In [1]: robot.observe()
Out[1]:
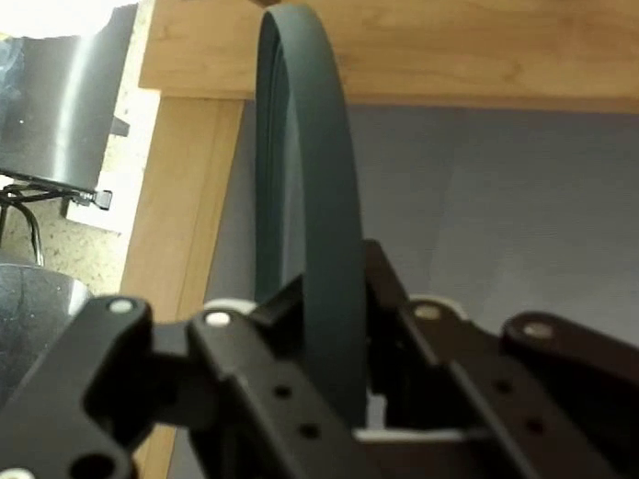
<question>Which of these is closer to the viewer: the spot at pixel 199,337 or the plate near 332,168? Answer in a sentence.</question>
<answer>Looking at the spot at pixel 199,337 and the plate near 332,168, the camera sits closer to the spot at pixel 199,337.</answer>
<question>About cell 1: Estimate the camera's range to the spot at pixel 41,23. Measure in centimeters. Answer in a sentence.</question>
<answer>The distance between the lens and the spot at pixel 41,23 is 50.9 cm.</answer>
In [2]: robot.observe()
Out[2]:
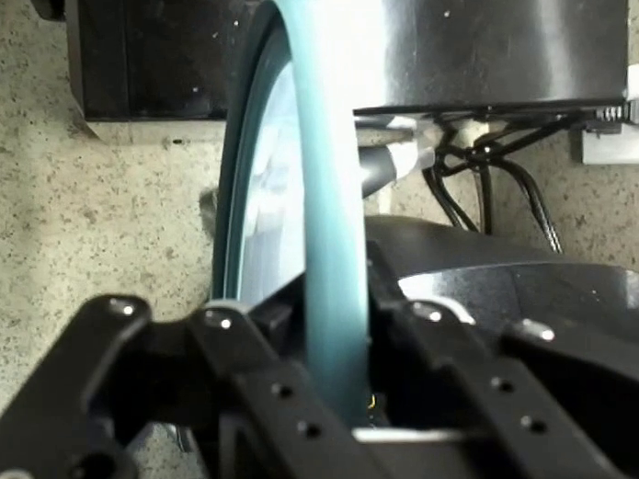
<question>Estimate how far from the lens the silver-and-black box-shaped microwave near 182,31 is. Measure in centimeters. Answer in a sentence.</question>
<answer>From the viewpoint of this photo, the silver-and-black box-shaped microwave near 182,31 is 34.8 cm away.</answer>
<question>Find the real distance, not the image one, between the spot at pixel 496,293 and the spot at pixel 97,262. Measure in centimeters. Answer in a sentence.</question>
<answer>As the crow flies, the spot at pixel 496,293 to the spot at pixel 97,262 is 37.9 cm.</answer>
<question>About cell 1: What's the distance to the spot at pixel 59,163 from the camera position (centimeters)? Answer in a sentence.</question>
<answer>The camera sees the spot at pixel 59,163 at a depth of 68.1 cm.</answer>
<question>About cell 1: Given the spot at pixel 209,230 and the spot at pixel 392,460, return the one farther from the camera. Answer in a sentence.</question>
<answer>Of the spot at pixel 209,230 and the spot at pixel 392,460, the camera is farther from the spot at pixel 209,230.</answer>
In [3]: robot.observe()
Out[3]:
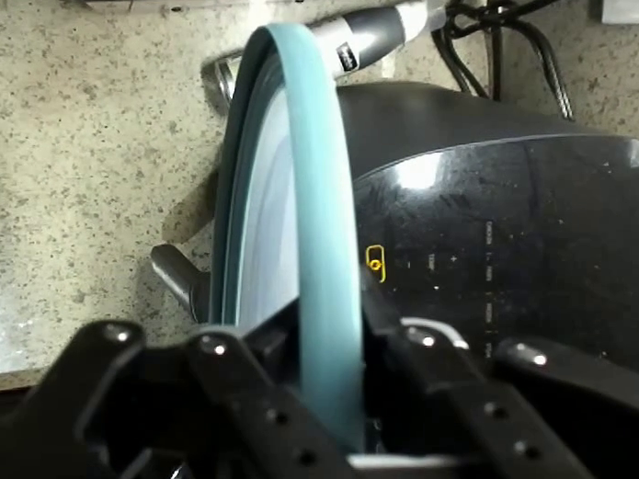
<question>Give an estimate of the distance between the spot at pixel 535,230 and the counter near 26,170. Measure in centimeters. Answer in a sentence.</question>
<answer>A straight line from the spot at pixel 535,230 to the counter near 26,170 would be 44.4 cm long.</answer>
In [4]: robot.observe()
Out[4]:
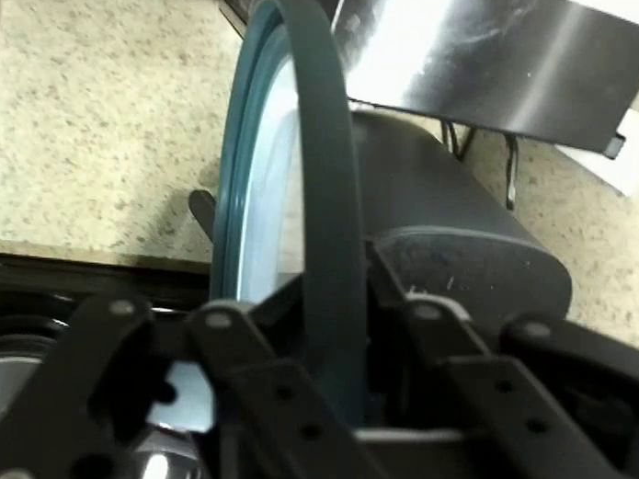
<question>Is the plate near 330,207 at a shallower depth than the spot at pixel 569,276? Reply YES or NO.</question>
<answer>YES</answer>
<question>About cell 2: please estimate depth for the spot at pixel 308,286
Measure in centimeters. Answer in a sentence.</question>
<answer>Relative to the camera, the spot at pixel 308,286 sits at a depth of 13.9 cm.</answer>
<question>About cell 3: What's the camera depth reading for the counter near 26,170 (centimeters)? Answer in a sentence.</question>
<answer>The counter near 26,170 appears at a camera distance of 60.0 cm.</answer>
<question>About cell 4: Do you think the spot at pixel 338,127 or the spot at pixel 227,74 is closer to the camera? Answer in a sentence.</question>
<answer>For the spot at pixel 338,127 versus the spot at pixel 227,74, closer to the camera is the spot at pixel 338,127.</answer>
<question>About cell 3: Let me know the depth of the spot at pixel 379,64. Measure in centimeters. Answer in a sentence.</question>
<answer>Looking through the camera, the spot at pixel 379,64 is about 62.2 cm away.</answer>
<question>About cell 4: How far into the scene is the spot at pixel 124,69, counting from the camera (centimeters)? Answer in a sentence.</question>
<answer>The range from the camera to the spot at pixel 124,69 is 73.9 cm.</answer>
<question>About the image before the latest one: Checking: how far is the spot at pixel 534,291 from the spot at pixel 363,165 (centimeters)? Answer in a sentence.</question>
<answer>The spot at pixel 534,291 and the spot at pixel 363,165 sit about 13.0 cm from each other.</answer>
